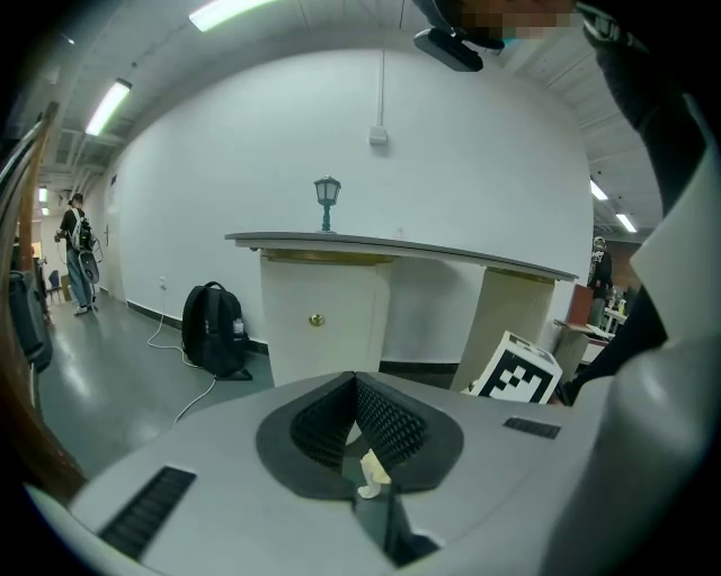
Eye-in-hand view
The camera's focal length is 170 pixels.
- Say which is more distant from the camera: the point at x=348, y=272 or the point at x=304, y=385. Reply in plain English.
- The point at x=348, y=272 is further away.
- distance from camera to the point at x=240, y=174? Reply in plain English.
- The depth is 79.4cm.
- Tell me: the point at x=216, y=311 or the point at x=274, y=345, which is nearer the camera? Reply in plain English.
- Should be the point at x=274, y=345.
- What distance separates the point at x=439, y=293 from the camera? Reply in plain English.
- Its depth is about 87.4cm.
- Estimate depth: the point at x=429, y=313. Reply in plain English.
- About 90.3cm from the camera.
